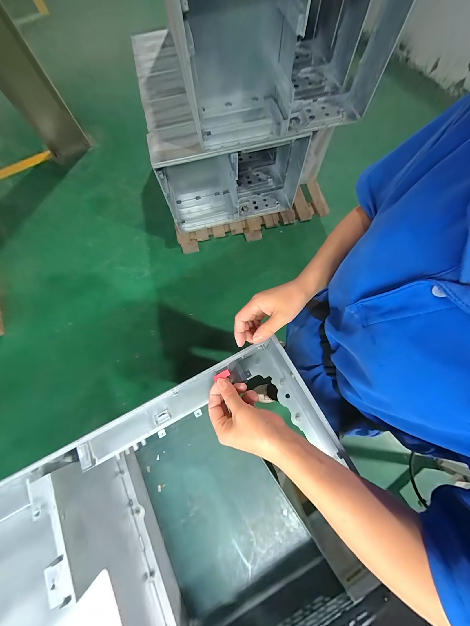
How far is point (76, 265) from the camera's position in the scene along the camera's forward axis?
4.885ft

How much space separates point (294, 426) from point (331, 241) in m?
0.33

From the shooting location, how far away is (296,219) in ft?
4.60

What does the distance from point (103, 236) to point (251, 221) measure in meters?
1.04

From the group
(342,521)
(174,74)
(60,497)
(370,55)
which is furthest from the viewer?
(174,74)

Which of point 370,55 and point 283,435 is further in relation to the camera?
point 370,55

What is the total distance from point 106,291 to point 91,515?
4.327 feet

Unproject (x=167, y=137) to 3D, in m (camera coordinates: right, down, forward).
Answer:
(-0.306, -0.802, 1.004)

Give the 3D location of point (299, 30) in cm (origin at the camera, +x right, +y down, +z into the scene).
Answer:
(20.4, -89.2, 69.5)

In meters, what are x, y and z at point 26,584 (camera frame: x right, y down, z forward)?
(-0.436, 0.568, 0.460)

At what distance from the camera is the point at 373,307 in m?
0.21

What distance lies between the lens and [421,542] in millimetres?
194

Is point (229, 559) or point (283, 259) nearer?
point (229, 559)

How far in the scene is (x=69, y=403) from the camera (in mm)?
1220

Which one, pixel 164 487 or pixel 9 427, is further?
pixel 9 427

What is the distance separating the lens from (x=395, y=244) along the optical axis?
20.6 cm

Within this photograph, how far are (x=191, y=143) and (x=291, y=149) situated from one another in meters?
0.56

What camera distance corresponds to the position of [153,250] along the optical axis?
1.47 m

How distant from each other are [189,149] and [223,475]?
47.64 inches

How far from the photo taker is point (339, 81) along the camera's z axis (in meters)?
1.04

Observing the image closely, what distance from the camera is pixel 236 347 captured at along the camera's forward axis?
1.22m

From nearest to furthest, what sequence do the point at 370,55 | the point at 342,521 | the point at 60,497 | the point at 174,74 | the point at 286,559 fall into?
the point at 342,521, the point at 60,497, the point at 286,559, the point at 370,55, the point at 174,74
